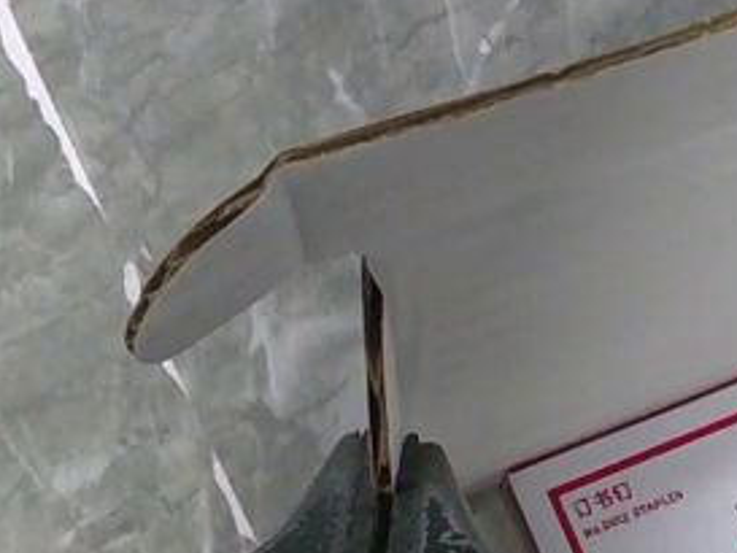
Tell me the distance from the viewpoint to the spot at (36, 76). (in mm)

238 mm

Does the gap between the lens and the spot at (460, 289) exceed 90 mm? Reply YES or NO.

YES

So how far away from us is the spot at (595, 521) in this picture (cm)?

19.5 cm

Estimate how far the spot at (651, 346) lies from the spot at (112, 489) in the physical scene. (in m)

0.103 m

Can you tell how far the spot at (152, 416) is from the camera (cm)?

21.8 cm

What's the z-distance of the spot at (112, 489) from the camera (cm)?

21.4 cm

